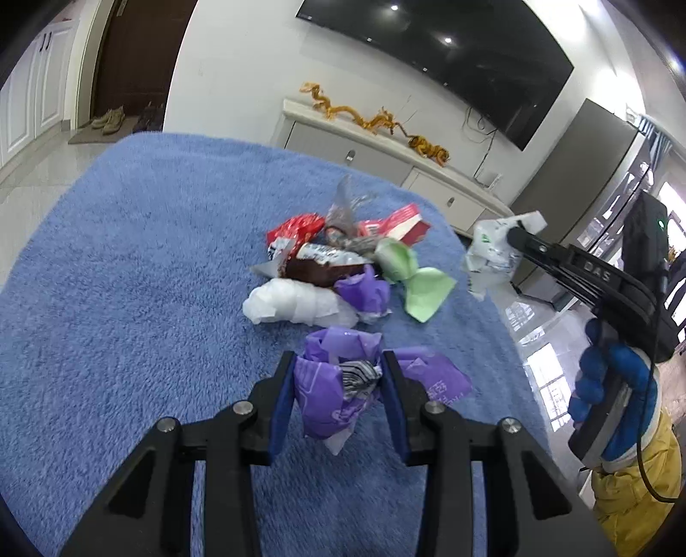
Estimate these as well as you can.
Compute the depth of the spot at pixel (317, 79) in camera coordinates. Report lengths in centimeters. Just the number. 94.8
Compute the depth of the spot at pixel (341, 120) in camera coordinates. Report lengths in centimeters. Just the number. 100.8
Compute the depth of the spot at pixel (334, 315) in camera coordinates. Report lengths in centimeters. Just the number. 18.4
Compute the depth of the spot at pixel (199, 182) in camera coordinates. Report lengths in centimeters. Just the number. 25.2
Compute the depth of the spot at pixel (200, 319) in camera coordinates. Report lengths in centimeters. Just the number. 16.3
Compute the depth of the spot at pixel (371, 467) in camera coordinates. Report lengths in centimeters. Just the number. 14.4
